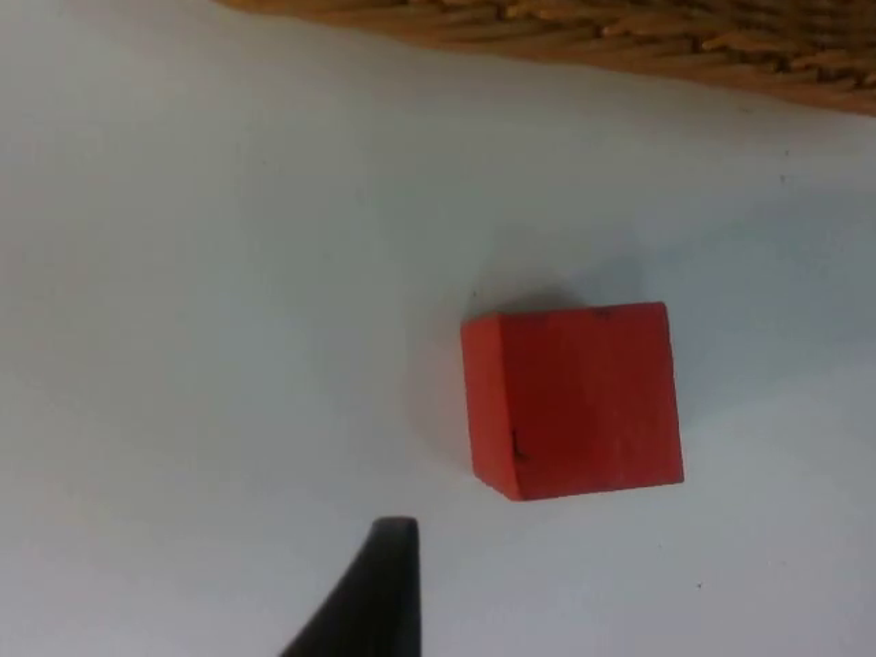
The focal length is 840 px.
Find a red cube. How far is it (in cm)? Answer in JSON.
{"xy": [570, 389], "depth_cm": 22.1}
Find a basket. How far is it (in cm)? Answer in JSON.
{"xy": [801, 51], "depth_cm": 22.0}
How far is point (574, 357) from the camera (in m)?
0.22
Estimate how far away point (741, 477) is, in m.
0.28
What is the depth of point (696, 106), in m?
0.28
